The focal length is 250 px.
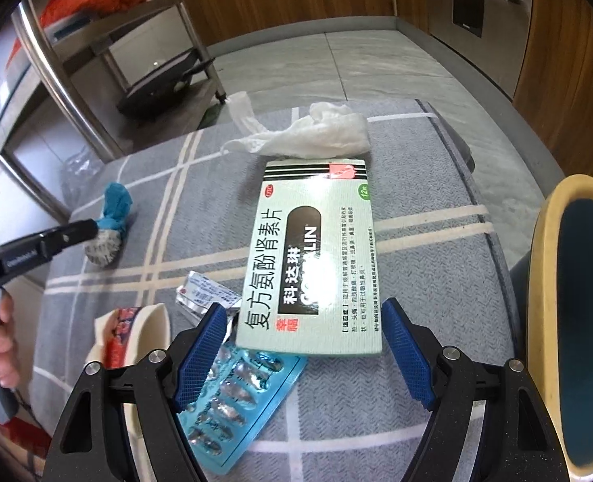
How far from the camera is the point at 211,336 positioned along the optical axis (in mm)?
93

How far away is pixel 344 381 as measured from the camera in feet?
0.371

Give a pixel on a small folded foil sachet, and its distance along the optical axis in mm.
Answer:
(206, 293), 144 mm

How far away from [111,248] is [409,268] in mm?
242

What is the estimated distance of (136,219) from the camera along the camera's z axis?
0.214m

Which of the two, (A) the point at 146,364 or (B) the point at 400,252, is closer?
(A) the point at 146,364

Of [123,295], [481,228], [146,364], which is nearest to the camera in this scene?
[146,364]

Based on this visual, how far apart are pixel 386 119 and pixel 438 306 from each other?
0.559 ft

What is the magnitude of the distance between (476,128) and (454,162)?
1.729ft

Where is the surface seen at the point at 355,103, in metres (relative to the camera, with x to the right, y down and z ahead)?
(0.060, -0.142, 0.223)

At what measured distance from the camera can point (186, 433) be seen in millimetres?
101

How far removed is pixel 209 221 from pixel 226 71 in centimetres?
114.4

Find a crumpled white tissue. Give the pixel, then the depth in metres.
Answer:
(305, 136), 0.156 metres

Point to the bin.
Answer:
(547, 281)

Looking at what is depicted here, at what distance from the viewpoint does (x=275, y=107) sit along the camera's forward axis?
2.168 ft

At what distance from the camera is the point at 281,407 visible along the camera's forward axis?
0.368 ft

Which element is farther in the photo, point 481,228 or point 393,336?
point 481,228

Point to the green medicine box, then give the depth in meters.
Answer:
(313, 257), 0.126 meters

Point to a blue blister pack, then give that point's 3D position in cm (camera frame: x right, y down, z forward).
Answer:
(232, 402), at (-3.5, 8.7, 11.0)

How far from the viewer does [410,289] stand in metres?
0.129

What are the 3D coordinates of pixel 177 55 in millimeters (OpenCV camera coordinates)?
(-417, -636, 603)

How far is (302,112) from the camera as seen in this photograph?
0.231 meters
